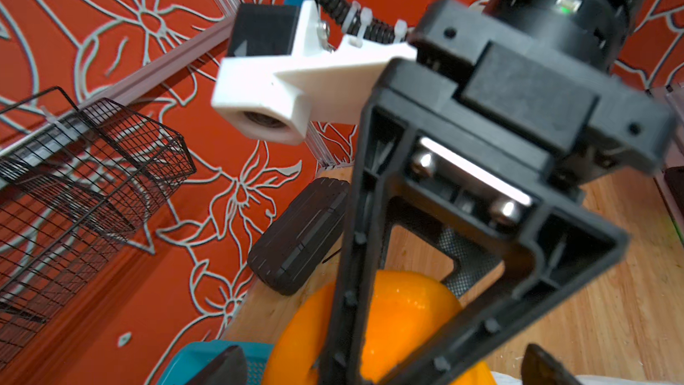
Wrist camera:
To slide the teal basket near x=197, y=353 away from the centre of the photo, which side of it should you push on, right or left? Return JSON. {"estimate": "right"}
If one sentence says the teal basket near x=197, y=353 is not left of centre and another says the teal basket near x=197, y=353 is not right of centre, which sentence is correct, the second or the first? Return JSON. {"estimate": "the second"}
